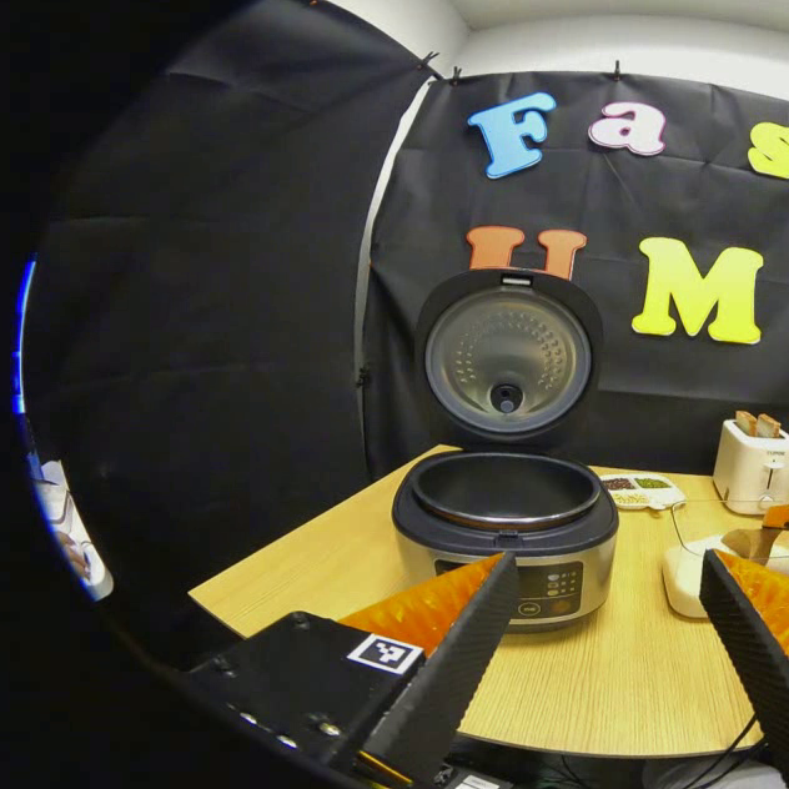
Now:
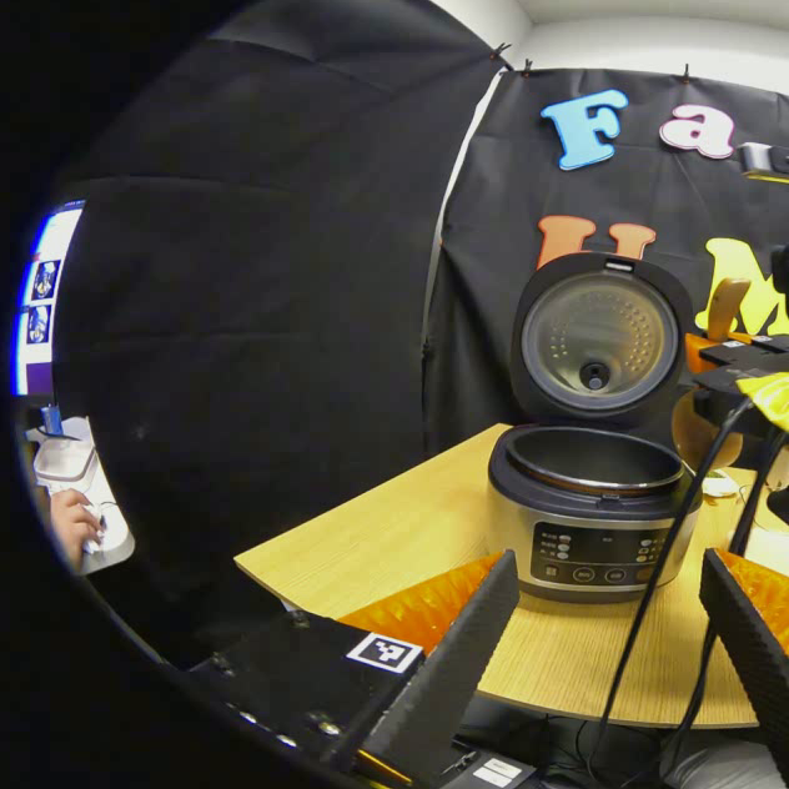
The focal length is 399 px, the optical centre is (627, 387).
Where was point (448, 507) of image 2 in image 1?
[380, 538]
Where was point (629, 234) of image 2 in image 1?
[559, 240]
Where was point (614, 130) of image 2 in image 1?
[542, 134]
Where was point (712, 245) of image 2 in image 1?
[646, 245]
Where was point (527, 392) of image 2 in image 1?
[441, 417]
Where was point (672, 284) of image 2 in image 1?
[577, 295]
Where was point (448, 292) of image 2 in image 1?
[380, 313]
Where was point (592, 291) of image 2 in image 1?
[493, 309]
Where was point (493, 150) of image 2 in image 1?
[420, 163]
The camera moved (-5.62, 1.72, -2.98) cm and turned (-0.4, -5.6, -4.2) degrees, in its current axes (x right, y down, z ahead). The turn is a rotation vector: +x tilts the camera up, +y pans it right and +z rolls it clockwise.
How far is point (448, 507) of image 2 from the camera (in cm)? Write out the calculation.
Match in image 1: (380, 538)
Lens distortion: too large to triangulate
Depth: about 45.4 cm
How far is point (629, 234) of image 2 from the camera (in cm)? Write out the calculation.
Match in image 1: (559, 240)
Lens distortion: too large to triangulate
Depth: about 95.2 cm
